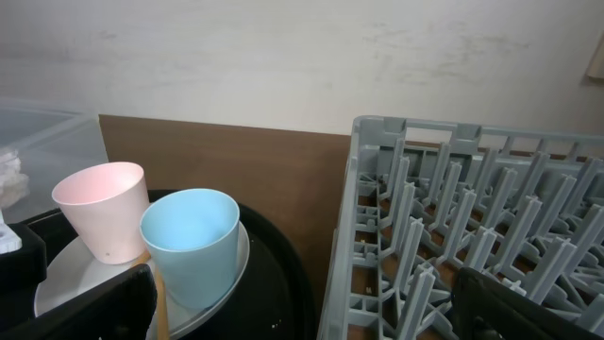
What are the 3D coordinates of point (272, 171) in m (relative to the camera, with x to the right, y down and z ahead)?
(-0.043, 0.004, 0.496)

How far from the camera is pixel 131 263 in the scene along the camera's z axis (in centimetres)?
31.1

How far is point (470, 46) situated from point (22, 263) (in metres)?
0.617

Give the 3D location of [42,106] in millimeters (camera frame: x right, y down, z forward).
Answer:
(-619, -152, 732)

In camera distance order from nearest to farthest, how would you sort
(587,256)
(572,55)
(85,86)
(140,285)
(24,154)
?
1. (140,285)
2. (587,256)
3. (24,154)
4. (572,55)
5. (85,86)

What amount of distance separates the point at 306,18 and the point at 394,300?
1.550ft

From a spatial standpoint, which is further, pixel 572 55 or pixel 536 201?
pixel 572 55

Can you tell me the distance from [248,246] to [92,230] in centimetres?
14.1

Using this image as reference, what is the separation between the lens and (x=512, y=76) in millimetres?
520

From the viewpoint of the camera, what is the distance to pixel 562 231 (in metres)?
0.350

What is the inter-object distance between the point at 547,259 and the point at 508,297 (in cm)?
25.7

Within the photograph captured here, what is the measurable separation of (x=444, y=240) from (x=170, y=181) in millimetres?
382

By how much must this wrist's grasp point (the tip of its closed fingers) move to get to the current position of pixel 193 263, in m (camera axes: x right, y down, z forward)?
(-0.075, 0.032, 0.123)

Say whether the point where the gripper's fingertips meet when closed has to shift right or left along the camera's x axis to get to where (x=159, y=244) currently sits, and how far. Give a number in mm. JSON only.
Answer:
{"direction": "left", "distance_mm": 114}

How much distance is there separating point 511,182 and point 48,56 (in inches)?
34.93

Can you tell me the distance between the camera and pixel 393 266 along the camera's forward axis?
30.6 cm

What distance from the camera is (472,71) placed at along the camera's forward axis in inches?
20.81

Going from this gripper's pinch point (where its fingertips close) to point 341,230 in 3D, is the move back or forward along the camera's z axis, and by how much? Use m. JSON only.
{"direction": "forward", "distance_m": 0.122}

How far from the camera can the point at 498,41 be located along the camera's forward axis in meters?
0.500

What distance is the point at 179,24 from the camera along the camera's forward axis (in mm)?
581

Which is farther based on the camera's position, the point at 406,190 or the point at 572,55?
the point at 572,55

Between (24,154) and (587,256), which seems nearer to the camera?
(587,256)

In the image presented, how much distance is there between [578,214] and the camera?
14.97 inches

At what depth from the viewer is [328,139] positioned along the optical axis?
0.608 m

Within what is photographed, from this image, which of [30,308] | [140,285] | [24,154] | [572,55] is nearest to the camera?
[140,285]

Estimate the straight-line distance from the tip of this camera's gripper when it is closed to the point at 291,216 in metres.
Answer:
0.301

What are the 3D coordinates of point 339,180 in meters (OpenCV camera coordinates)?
(0.062, 0.018, 0.474)
